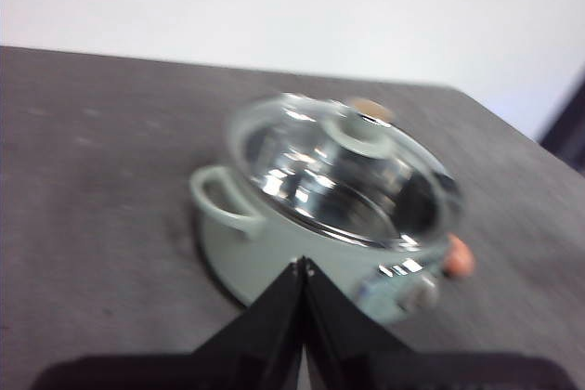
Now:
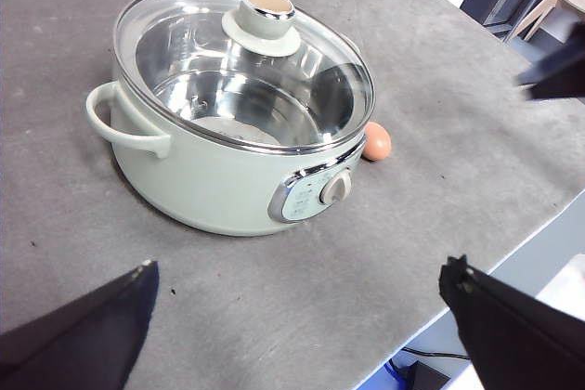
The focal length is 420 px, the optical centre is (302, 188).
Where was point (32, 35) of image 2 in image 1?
[146, 128]
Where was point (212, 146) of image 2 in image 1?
[300, 231]
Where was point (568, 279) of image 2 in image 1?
out of view
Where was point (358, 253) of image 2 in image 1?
hidden
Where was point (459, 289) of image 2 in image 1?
on the gripper
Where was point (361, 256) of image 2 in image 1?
hidden
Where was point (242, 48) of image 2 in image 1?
[337, 152]
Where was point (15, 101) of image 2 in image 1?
[122, 180]
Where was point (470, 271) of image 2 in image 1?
on the gripper
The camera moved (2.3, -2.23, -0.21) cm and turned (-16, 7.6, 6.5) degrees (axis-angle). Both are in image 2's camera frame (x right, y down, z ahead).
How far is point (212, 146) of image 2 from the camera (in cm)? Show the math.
Same point in image 1: (300, 231)
Lens distortion: small
Corrected for the turn = (300, 231) rotated by (16, -7.6, -6.5) degrees = (242, 116)
Parallax in x = 242 - 212 = 30 px
Pixels from centre = 242 - 302 = -60 px
Depth = (focal length * move right - pixels from centre * move ahead) / parallax = (420 * 2.3 - (-60) * (-0.21)) / 30 = (966 - 12.6) / 30 = 953.4 / 30 = 31.8 cm
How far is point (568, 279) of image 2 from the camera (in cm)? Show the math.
Same point in image 1: out of view, so can't triangulate
Depth: about 52.6 cm
